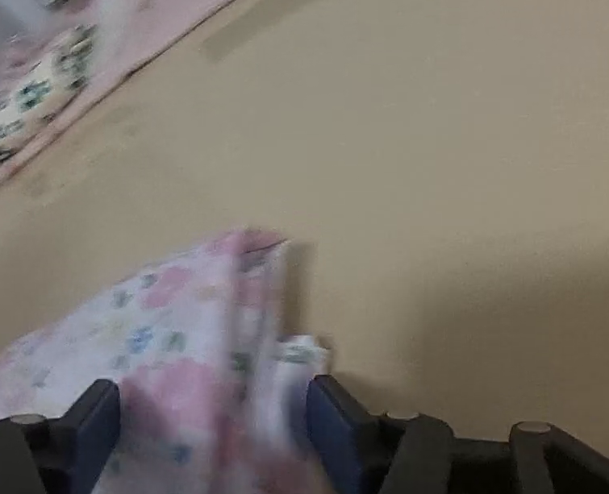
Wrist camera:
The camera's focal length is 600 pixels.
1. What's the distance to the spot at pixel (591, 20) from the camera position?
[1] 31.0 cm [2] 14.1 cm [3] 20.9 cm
3
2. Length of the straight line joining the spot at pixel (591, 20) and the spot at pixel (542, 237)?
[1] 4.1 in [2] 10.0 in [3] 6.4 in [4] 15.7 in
1
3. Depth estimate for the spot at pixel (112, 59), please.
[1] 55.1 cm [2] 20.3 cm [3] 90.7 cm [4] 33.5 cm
1
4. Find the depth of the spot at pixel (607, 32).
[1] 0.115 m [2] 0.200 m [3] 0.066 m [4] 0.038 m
2
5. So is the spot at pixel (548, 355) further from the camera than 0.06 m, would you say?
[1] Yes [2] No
1
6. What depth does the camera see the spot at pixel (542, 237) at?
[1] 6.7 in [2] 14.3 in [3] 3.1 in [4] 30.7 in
1
